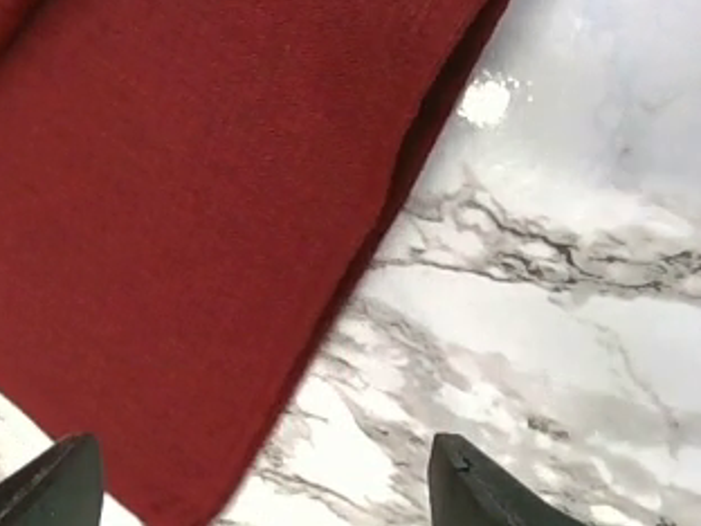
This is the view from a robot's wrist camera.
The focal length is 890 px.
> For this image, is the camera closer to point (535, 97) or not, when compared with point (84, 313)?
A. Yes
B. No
A
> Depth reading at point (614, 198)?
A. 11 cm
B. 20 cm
B
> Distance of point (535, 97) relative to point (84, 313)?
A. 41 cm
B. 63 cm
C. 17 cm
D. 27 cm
C
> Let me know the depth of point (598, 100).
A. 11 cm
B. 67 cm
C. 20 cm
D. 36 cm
C
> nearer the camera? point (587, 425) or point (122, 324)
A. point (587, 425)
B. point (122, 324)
A
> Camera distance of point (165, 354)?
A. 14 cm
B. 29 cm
B
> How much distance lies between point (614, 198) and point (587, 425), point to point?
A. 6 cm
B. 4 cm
A
